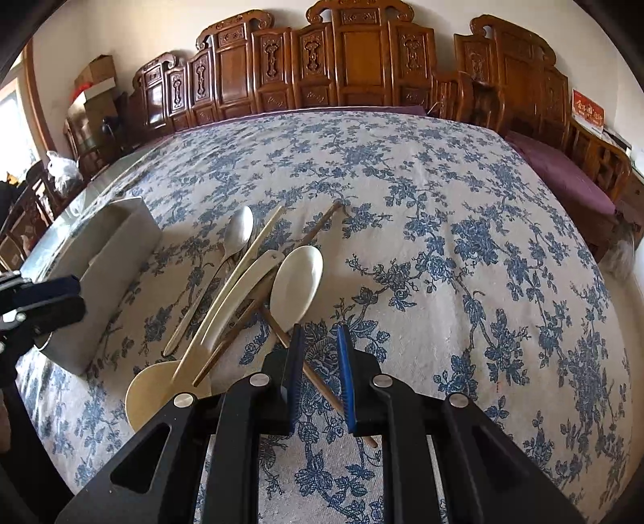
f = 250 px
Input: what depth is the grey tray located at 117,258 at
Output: 18.7 cm
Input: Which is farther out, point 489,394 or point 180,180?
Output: point 180,180
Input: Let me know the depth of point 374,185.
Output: 27.0 cm
